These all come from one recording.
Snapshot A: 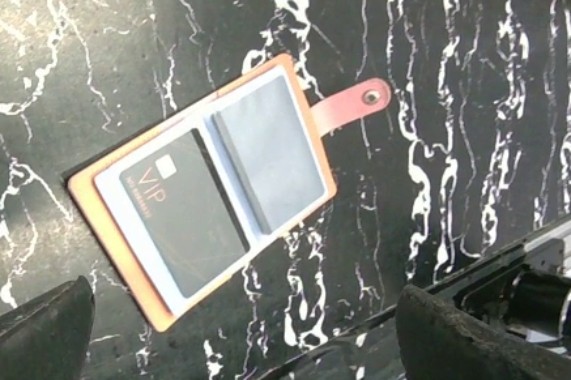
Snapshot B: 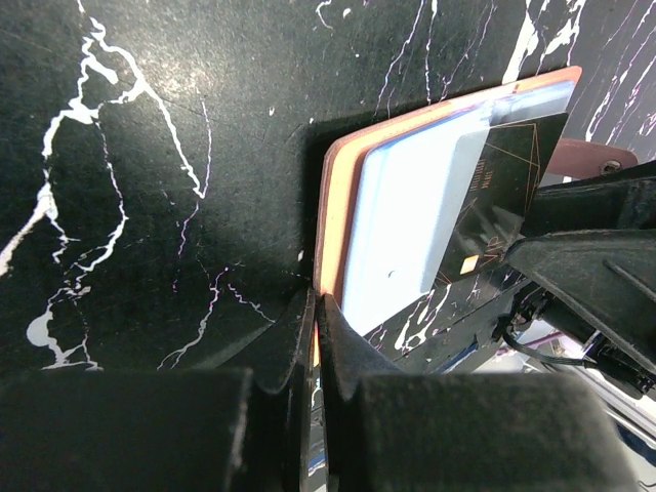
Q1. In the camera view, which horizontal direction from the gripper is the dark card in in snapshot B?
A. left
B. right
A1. B

